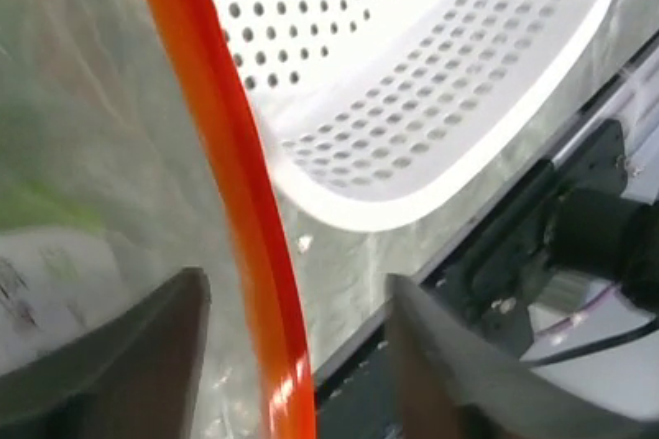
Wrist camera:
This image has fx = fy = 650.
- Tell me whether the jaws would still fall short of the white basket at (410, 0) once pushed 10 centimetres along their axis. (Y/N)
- Y.
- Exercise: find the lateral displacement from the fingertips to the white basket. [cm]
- I'd say 4.9 centimetres to the right.
